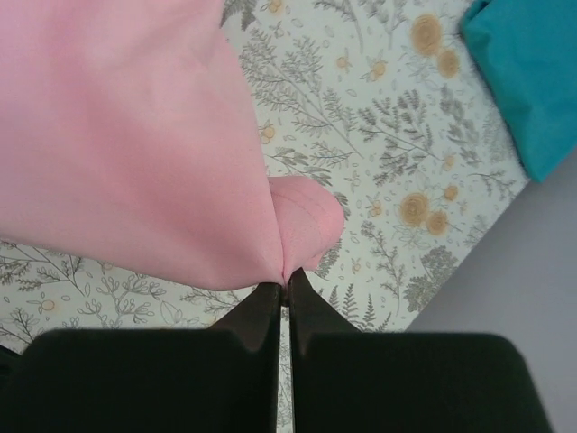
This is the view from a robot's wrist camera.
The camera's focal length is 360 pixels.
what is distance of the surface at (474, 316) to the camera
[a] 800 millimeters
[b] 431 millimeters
b
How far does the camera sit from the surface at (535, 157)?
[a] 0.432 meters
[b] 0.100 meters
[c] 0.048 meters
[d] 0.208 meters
a
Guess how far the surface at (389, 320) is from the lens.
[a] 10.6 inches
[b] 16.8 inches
b
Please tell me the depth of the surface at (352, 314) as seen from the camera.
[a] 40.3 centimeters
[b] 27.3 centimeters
a
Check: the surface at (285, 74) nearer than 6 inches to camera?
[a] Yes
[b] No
b
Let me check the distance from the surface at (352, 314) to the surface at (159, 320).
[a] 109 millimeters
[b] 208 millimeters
b
